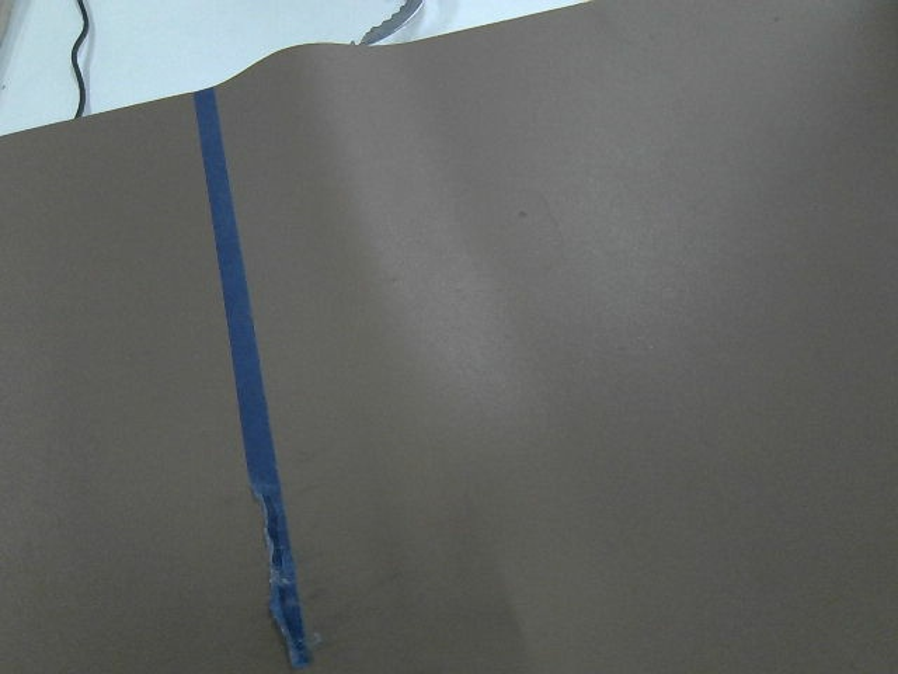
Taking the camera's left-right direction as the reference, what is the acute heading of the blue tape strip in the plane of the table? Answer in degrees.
74

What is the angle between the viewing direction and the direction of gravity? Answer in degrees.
27

